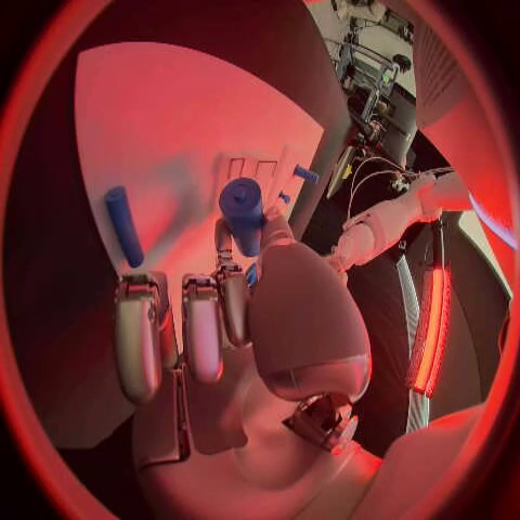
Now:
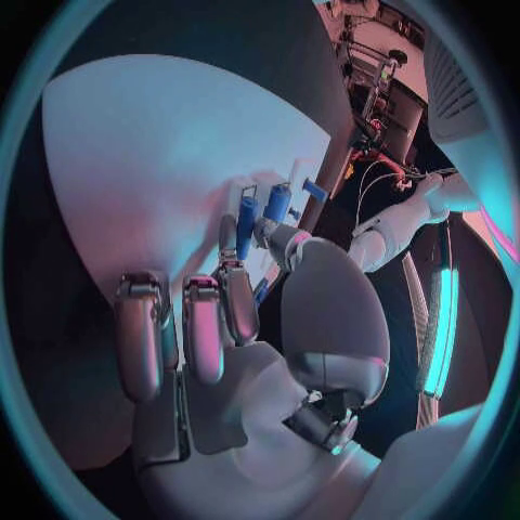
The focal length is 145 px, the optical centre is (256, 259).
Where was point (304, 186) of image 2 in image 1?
[295, 171]
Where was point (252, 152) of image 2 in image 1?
[245, 133]
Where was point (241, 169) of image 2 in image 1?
[234, 147]
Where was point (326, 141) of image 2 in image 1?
[319, 132]
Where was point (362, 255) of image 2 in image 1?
[351, 248]
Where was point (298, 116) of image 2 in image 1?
[289, 106]
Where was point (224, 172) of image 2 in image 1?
[220, 147]
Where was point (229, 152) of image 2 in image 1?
[224, 130]
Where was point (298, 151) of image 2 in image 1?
[289, 138]
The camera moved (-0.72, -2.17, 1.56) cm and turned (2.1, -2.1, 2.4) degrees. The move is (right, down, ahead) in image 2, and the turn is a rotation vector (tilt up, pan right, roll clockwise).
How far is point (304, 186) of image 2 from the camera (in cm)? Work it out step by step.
Match in image 1: (295, 171)
Lens distortion: too large to triangulate
Estimated depth ~ 23.7 cm
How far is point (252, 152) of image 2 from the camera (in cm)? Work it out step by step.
Match in image 1: (245, 133)
Lens distortion: too large to triangulate
Estimated depth ~ 11.5 cm
